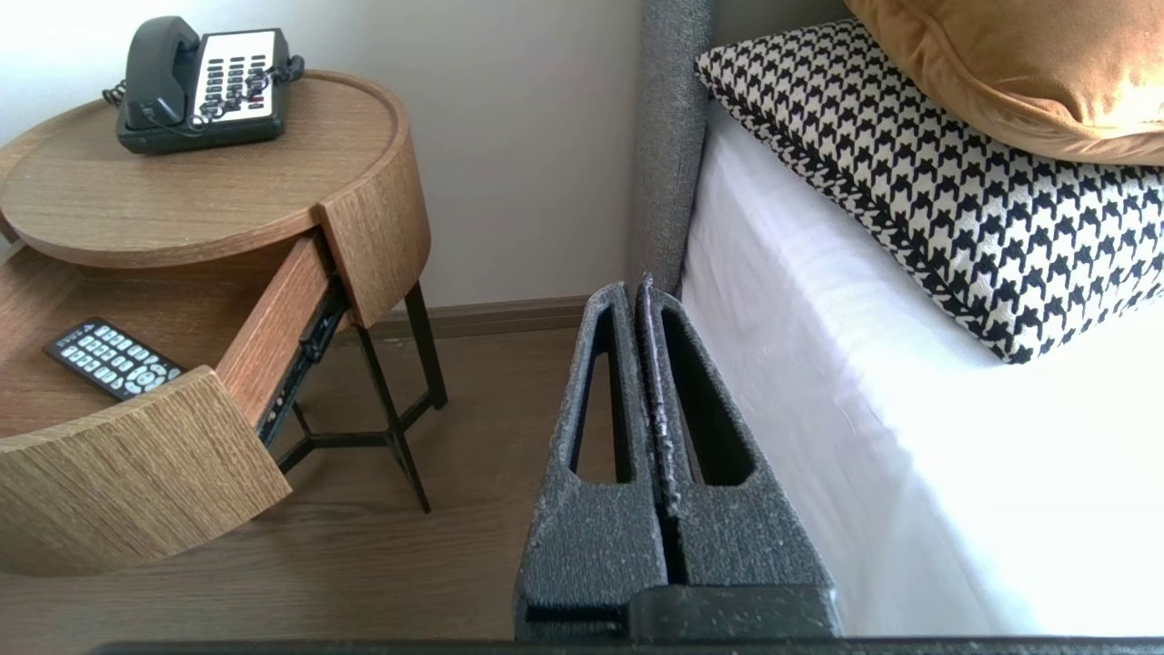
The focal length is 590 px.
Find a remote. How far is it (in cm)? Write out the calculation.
Pixel: (112, 357)
Edges: (98, 387), (129, 335)
Apparent size = √((129 - 98)² + (387 - 335)²) = 61 px
Actual size ≈ 5.1 cm
Distance from the camera = focal length · actual size / apparent size = 590 · 5.1 / 61 = 49.3 cm
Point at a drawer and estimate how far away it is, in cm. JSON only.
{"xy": [135, 463], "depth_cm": 36.4}
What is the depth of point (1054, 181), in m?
0.406
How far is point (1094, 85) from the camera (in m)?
0.309
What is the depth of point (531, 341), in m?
1.224
